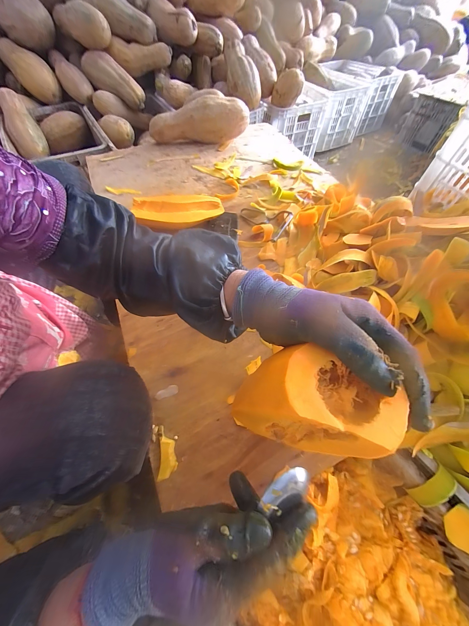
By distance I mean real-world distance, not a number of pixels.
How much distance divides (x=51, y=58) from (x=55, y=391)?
1500mm

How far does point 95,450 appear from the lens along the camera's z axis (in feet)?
0.67

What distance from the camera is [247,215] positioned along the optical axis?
65.3 cm

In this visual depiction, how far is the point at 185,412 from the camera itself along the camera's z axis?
0.39 meters

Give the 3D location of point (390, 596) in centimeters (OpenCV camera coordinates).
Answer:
(20.2, 36.6, 29.1)

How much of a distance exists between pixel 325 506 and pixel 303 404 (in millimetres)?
269

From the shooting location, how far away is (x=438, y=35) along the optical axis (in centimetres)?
152.9

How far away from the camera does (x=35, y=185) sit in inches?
7.52

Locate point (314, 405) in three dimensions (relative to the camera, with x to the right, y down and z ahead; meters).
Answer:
(0.054, 0.063, 0.153)

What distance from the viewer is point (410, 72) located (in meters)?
1.41

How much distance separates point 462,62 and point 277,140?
2013mm

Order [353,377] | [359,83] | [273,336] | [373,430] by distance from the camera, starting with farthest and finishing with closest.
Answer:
[359,83], [273,336], [353,377], [373,430]

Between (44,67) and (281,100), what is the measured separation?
40.24 inches

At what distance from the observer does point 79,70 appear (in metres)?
0.95

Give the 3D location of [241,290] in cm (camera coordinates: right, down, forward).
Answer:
(0.7, -2.1, 21.1)

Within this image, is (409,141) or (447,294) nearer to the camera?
(447,294)

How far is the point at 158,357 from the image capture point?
435 mm

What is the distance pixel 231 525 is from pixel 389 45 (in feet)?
8.20

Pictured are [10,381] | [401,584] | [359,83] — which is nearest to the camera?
[10,381]

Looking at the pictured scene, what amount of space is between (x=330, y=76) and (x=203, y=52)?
30.47 inches

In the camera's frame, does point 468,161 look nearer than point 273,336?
No

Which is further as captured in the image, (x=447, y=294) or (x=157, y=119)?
(x=157, y=119)

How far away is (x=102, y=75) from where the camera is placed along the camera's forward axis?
0.95 m
